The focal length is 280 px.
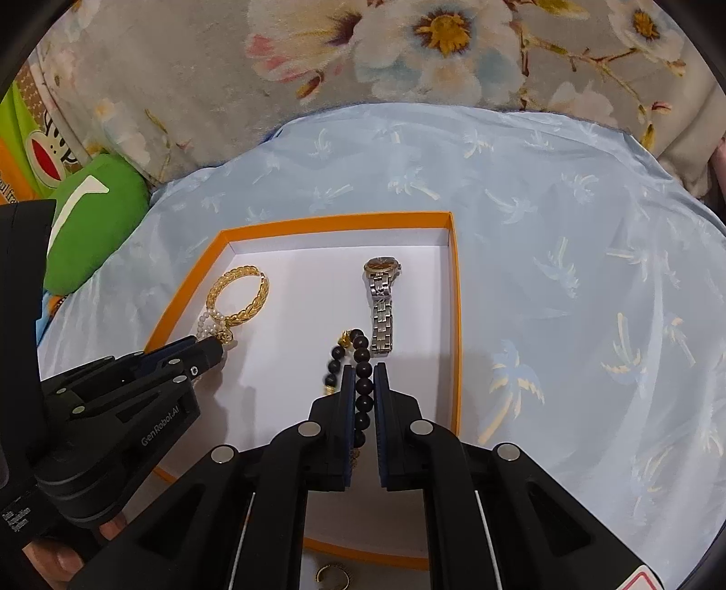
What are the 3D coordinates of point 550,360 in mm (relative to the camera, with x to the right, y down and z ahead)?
(107, 32, 135)

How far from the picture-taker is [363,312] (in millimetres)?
182

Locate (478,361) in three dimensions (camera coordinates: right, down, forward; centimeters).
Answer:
(6.4, 3.1, 14.6)

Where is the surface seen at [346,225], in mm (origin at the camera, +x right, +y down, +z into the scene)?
(-14, -61, 210)

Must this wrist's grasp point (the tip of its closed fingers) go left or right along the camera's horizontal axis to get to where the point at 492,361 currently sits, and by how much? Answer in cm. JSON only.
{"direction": "right", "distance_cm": 7.1}

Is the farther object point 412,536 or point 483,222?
point 483,222

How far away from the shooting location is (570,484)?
0.089 meters

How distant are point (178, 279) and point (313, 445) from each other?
267mm

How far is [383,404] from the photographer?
0.301ft

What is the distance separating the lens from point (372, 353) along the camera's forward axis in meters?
0.161

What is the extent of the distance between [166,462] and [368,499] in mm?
137

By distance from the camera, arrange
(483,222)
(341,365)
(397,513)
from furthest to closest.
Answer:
(483,222)
(341,365)
(397,513)

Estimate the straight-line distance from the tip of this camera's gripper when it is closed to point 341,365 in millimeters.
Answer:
33

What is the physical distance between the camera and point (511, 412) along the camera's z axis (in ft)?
0.408

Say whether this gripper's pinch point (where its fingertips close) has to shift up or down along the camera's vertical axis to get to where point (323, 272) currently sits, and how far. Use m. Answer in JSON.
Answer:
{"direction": "up", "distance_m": 0.062}

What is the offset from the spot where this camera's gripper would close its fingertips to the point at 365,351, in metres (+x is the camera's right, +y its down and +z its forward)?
(-0.001, -0.014, 0.004)

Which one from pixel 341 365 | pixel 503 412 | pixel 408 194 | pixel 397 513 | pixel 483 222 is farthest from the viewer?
pixel 408 194

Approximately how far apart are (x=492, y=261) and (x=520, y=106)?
0.289 metres

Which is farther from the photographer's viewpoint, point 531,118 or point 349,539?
point 531,118

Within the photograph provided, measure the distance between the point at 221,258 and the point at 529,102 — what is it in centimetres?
43.4

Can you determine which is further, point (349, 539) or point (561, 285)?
point (561, 285)

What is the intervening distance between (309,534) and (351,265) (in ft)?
0.589

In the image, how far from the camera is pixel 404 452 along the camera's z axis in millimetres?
71

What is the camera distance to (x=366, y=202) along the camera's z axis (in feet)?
0.844

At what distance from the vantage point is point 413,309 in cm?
17.5

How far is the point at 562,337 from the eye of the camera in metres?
0.140

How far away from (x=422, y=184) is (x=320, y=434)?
24.2 cm
